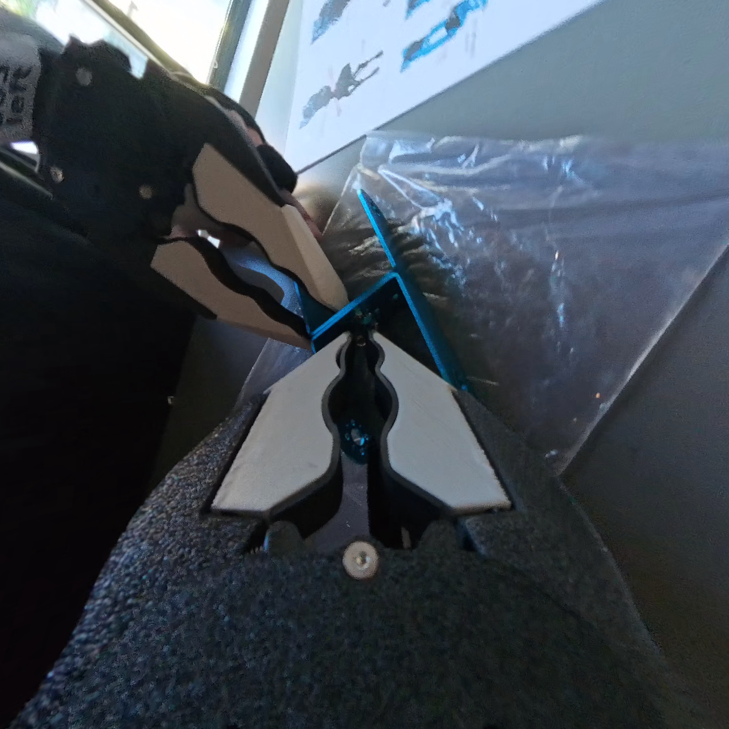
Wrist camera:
- farther item, point (546, 489) vs point (360, 634): point (546, 489)
- point (546, 489)–point (413, 462) distance: 3 centimeters
- closer one (point (593, 2), point (702, 52)): point (702, 52)
- point (462, 43) distance to camera: 17 centimeters
